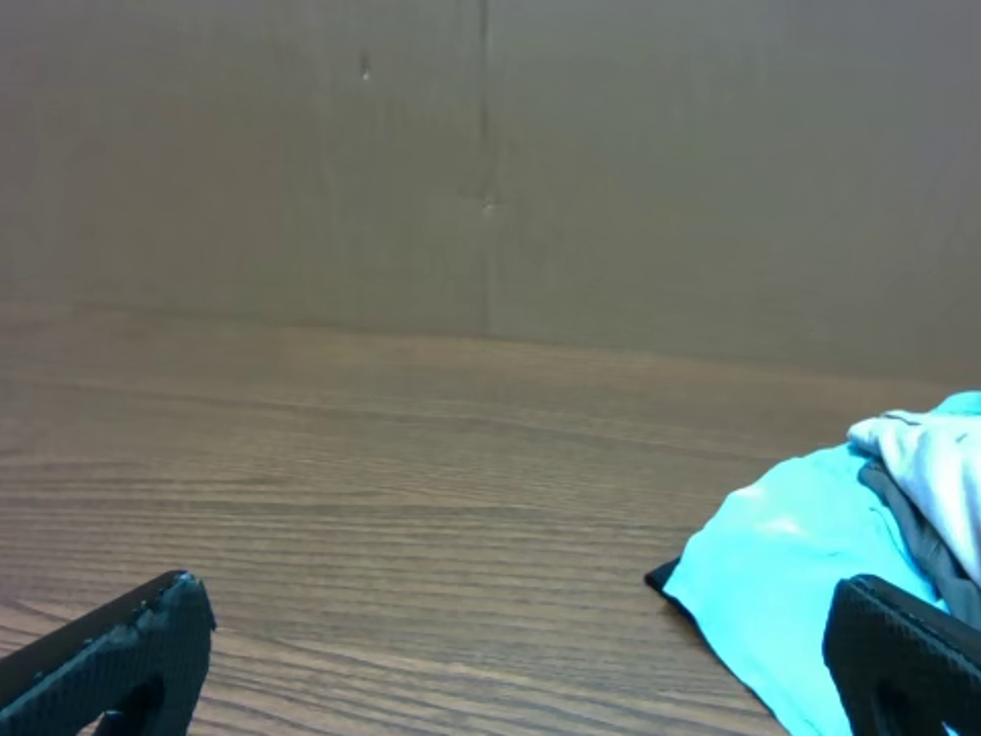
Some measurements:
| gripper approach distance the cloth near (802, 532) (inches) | 8.9 |
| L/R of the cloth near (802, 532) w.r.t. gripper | right |
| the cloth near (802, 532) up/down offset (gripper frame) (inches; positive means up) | -6.5 |
